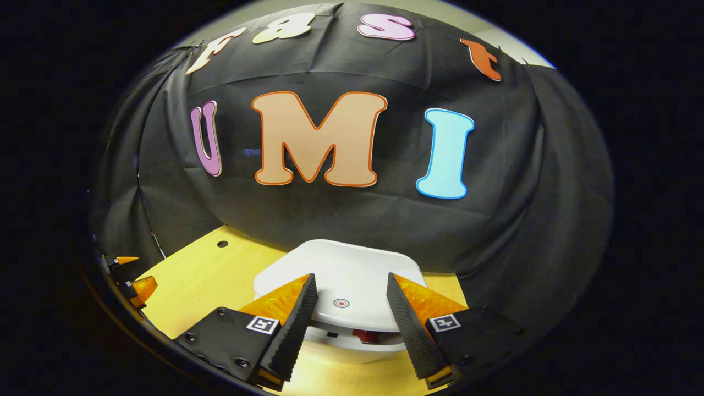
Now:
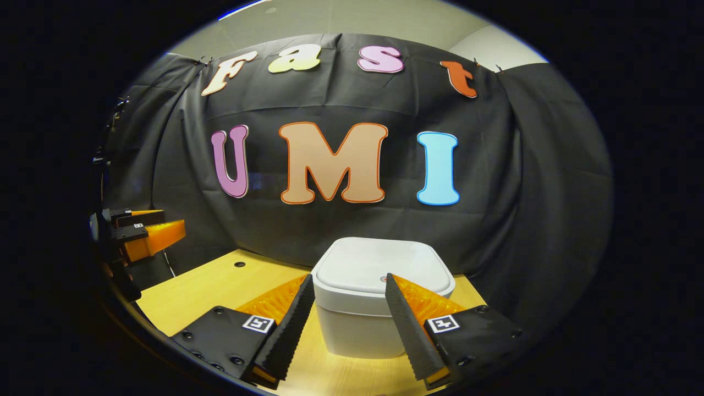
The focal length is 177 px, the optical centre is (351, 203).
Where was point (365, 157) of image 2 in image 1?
[355, 132]
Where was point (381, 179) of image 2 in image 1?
[374, 160]
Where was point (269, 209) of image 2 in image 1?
[246, 189]
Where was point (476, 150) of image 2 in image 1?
[494, 139]
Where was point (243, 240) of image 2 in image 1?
[225, 217]
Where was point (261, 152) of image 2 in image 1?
[235, 127]
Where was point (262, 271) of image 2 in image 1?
[244, 252]
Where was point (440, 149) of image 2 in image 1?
[451, 131]
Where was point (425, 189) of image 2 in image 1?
[427, 177]
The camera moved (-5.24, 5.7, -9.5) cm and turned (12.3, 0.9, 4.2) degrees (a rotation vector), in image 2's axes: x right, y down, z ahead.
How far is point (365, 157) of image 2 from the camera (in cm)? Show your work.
Same point in image 1: (355, 132)
Lens distortion: too large to triangulate
Depth ≈ 54.5 cm
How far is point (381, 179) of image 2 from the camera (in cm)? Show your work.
Same point in image 1: (374, 160)
Lens distortion: too large to triangulate
Depth ≈ 57.0 cm
